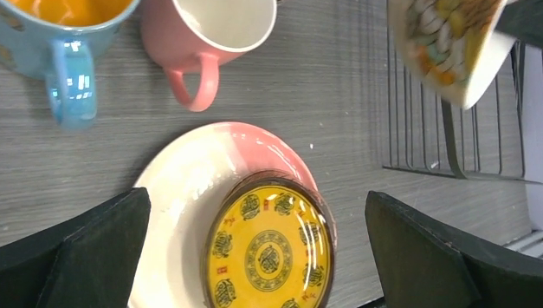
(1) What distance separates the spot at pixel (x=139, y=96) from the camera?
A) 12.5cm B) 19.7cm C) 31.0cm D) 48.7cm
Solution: C) 31.0cm
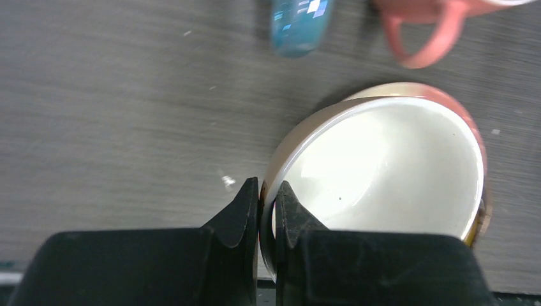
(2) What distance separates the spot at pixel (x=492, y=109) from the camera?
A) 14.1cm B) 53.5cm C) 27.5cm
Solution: C) 27.5cm
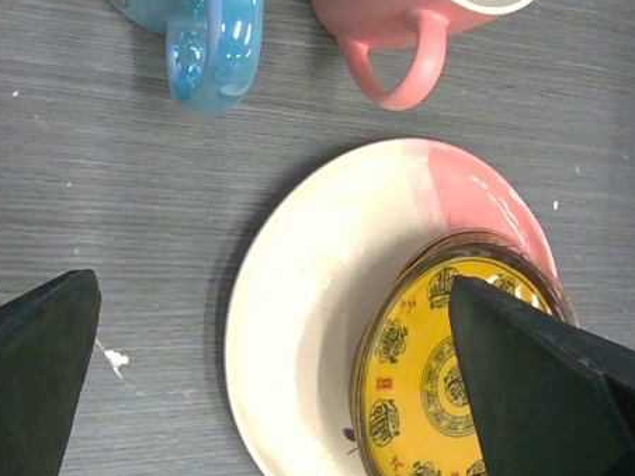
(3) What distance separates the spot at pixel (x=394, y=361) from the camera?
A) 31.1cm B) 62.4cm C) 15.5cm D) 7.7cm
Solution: A) 31.1cm
